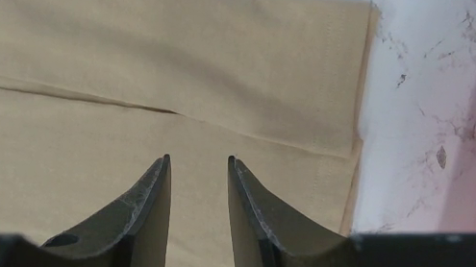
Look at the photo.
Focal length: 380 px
Question: How far left or right of the fingertips is the tan cloth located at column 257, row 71? In meters, please.
Answer: Around 0.038 metres right.

Question: How far off is the tan cloth from whoever took this picture? In meters, please.
Answer: 0.248 metres or so.

